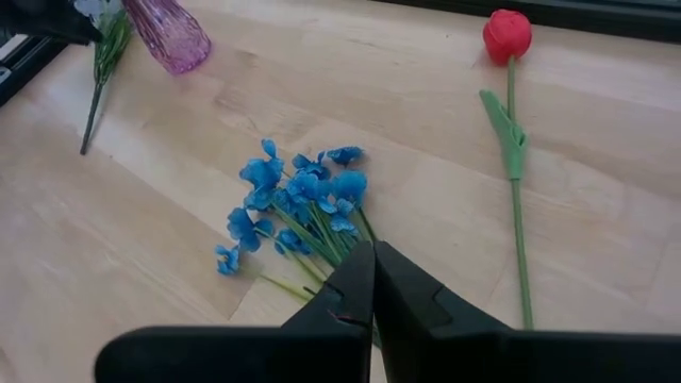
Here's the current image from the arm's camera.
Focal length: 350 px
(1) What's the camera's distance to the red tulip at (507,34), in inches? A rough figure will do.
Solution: The red tulip at (507,34) sits about 11 in away.
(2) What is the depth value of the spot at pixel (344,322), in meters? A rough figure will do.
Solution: Estimated at 0.06 m.
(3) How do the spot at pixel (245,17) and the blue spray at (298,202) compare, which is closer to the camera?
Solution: I'd say the blue spray at (298,202).
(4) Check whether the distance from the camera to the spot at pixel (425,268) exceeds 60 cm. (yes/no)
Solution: No.
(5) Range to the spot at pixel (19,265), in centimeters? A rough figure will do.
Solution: Looks like 35 cm.
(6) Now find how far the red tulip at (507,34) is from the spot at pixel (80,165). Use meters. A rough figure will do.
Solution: approx 0.47 m
